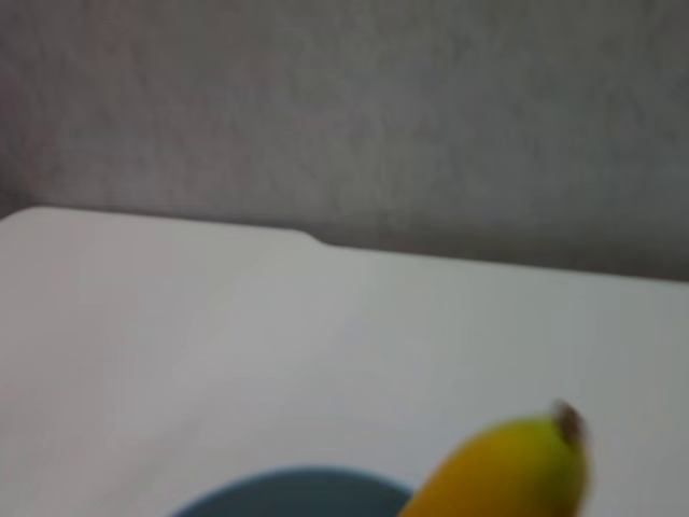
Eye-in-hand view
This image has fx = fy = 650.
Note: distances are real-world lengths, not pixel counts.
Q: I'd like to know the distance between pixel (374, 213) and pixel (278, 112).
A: 12.9 centimeters
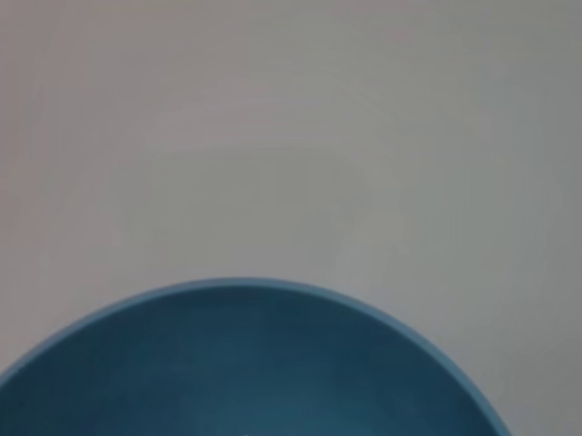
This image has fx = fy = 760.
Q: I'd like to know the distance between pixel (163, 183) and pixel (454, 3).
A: 18.1 centimeters
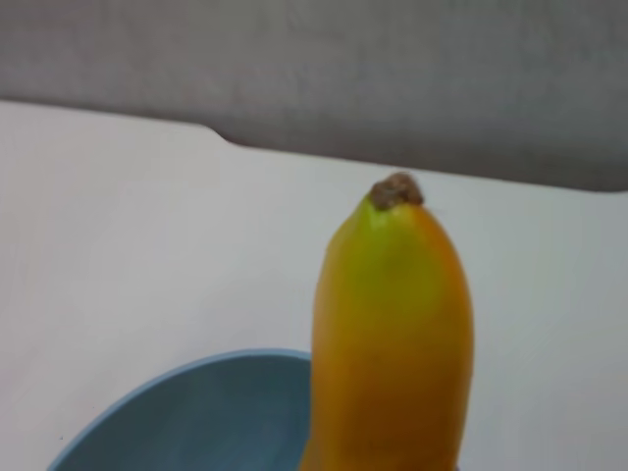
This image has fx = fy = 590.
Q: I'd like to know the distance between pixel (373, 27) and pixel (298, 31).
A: 6.3 centimeters
